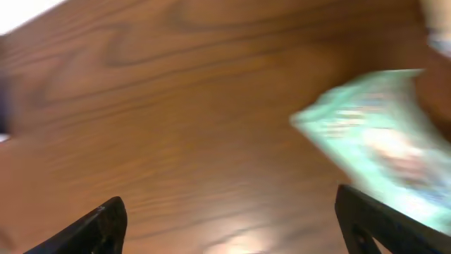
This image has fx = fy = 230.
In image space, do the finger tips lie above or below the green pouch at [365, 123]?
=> Below.
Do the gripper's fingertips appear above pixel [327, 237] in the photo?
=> Yes.
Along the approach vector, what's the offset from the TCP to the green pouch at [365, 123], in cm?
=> 8.3 cm.
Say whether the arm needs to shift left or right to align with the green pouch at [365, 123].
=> Right.
